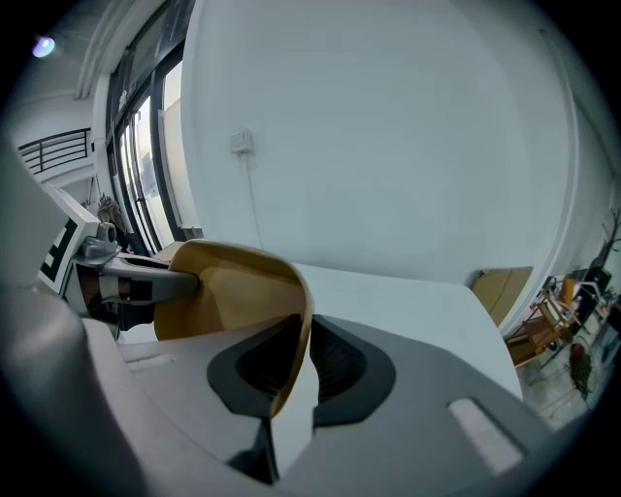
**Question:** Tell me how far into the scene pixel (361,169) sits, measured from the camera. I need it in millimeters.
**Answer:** about 427mm

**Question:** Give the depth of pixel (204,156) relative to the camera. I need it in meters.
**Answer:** about 0.527m

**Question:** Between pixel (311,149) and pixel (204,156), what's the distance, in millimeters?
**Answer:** about 507mm

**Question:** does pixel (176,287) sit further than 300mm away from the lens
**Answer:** no

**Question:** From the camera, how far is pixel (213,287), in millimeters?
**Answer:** about 150mm

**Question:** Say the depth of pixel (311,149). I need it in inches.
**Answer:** about 17.1in

